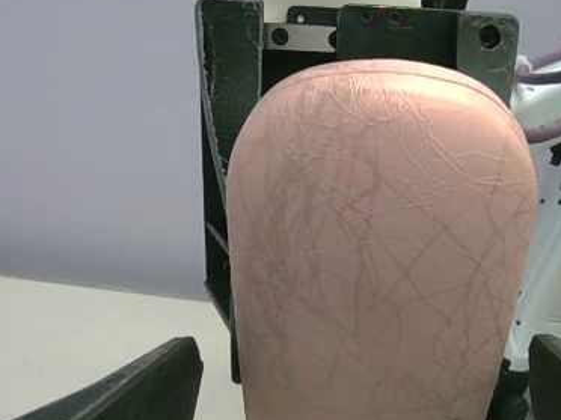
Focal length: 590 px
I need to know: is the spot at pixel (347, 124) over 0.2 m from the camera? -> No.
